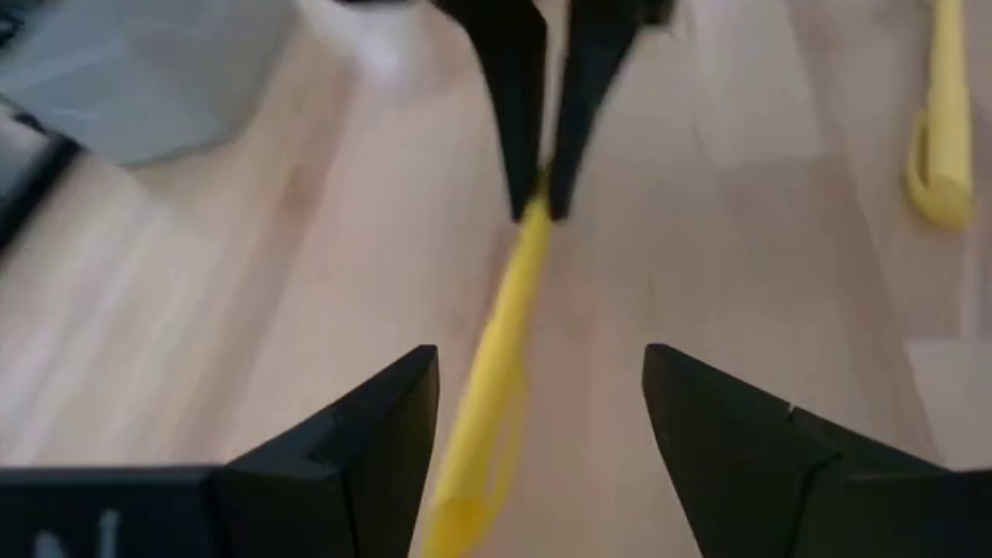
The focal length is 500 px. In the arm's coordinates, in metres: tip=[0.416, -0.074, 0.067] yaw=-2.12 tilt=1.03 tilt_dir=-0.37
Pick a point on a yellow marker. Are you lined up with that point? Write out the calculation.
Yellow marker: at (938, 171)
Going straight down, the gripper lands at: (594, 466)
Offset right in the image ~ 0.128 m
Offset up in the image ~ 0.078 m
Image right, in the arm's axes = (cos(yaw), sin(yaw)) = (cos(-2.12), sin(-2.12)) = (-0.522, -0.853)
Image up, in the arm's axes = (-sin(yaw), cos(yaw)) = (0.853, -0.522)
Move = offset right * image right + offset up * image up = 0.128 * (-0.522, -0.853) + 0.078 * (0.853, -0.522) = (0.000, -0.150) m
New position = tip + move = (0.416, -0.074) + (0.000, -0.150) = (0.416, -0.224) m
Distance to move = sqrt(0.000**2 + (-0.150)**2) = 0.150 m
Lined up (within 0.02 m)? 0.150 >= 0.02, so no
